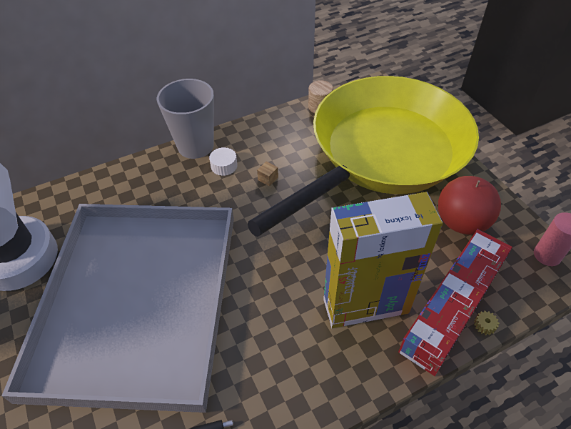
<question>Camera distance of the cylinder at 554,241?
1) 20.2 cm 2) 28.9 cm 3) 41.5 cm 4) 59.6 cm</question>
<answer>4) 59.6 cm</answer>
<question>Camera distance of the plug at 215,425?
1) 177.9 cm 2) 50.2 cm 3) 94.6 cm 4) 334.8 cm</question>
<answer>2) 50.2 cm</answer>
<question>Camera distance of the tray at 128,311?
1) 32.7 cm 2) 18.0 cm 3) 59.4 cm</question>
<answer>3) 59.4 cm</answer>
